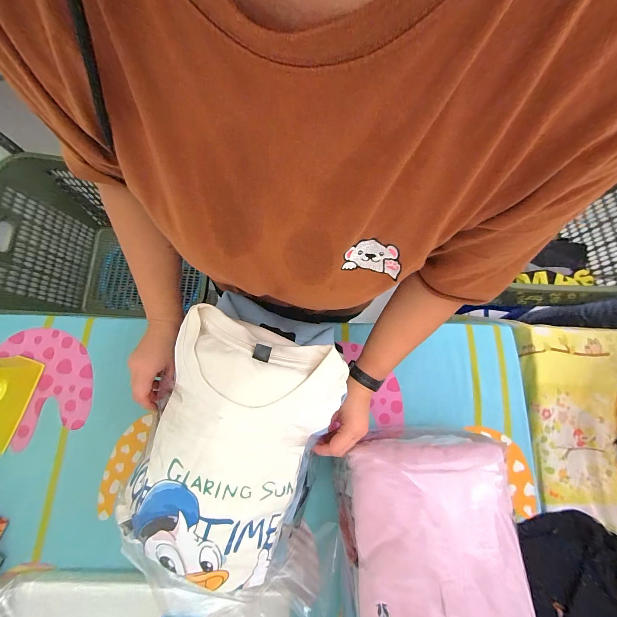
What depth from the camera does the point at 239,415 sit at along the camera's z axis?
312mm

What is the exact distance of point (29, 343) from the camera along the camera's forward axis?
0.537m

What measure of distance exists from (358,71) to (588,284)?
107.6 cm

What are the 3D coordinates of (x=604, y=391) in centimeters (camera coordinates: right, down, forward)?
(57.5, 16.1, 54.6)

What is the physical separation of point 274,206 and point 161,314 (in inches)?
11.00

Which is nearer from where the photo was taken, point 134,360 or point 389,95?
point 389,95

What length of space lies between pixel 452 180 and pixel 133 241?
38.7 cm

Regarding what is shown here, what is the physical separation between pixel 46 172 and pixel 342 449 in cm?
109.3

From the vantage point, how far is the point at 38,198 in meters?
0.805

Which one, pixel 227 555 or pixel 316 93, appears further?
pixel 227 555

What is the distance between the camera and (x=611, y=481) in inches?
20.14

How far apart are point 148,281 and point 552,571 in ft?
2.696

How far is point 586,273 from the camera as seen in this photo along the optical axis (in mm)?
865

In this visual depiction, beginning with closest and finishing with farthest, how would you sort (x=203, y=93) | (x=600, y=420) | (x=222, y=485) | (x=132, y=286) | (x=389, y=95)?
1. (x=389, y=95)
2. (x=203, y=93)
3. (x=222, y=485)
4. (x=600, y=420)
5. (x=132, y=286)

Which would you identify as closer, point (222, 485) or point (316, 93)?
point (316, 93)

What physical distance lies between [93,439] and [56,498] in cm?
9.3

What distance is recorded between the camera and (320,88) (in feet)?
0.478

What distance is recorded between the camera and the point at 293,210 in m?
0.216

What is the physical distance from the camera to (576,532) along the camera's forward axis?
488 millimetres

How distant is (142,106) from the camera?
170 millimetres

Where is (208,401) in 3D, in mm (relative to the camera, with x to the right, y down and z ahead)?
(-112, 105, 314)

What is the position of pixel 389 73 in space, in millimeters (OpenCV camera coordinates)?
(38, -112, 134)

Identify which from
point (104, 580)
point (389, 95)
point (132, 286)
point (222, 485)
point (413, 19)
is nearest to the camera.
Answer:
point (413, 19)
